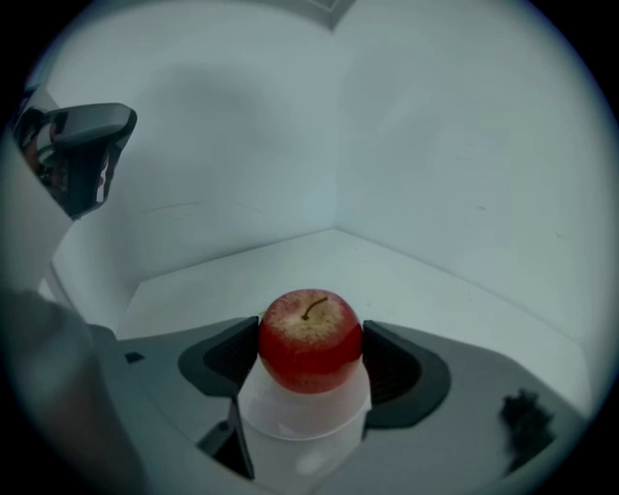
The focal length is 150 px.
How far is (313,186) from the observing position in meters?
0.455

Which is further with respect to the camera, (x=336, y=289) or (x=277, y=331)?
(x=336, y=289)

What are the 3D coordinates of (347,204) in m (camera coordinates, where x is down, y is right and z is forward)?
(-0.145, 0.127, 0.482)

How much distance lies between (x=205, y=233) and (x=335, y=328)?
39.3 cm

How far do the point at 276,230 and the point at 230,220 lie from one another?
13.8cm

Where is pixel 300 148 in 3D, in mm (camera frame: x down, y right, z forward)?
(-291, -30, 383)

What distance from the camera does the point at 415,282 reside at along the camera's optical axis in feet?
0.816

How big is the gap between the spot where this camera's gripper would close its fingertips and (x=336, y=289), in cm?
15.7

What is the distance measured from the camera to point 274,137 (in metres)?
0.334

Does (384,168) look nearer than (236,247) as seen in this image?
Yes

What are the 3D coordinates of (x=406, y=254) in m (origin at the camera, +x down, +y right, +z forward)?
(0.021, 0.256, 0.348)

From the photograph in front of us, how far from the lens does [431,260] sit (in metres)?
0.294

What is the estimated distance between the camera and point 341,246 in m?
0.414

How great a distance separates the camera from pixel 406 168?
0.288 m

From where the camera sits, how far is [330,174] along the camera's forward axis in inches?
18.49

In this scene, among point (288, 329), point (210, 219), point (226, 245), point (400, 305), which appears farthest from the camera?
point (226, 245)

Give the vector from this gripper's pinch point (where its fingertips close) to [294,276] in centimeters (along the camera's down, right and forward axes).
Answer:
(0.7, -2.6, 18.8)

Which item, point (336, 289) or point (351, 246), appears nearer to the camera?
point (336, 289)

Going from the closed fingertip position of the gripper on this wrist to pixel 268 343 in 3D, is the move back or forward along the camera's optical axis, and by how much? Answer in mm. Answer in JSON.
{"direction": "back", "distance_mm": 40}

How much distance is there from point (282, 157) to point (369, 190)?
26.7cm

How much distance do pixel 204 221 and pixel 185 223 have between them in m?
0.049

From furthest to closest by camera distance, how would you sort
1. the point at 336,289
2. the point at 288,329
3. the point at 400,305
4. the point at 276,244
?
1. the point at 276,244
2. the point at 336,289
3. the point at 400,305
4. the point at 288,329

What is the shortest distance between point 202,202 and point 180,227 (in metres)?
0.084

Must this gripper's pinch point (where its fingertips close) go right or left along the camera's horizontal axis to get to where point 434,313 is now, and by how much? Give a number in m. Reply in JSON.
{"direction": "right", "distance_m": 0.203}

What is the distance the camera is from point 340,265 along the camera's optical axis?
323 mm

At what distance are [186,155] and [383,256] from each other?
53.6 centimetres

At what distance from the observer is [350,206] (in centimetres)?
47.5
